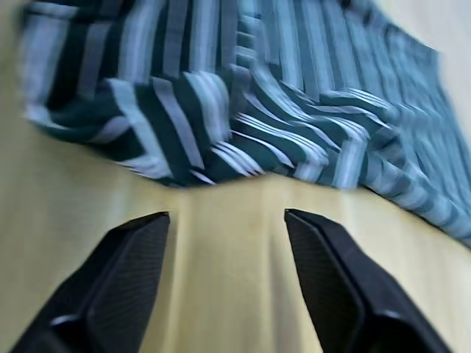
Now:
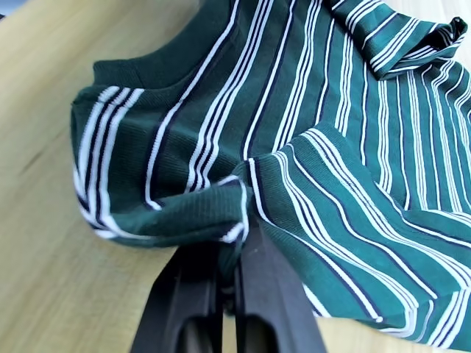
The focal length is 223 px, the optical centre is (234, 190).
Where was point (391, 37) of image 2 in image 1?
out of view
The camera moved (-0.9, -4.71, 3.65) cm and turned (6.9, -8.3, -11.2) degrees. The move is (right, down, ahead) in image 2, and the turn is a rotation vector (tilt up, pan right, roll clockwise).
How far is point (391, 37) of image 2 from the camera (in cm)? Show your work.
Same point in image 1: out of view, so can't triangulate
Depth ≈ 20.6 cm
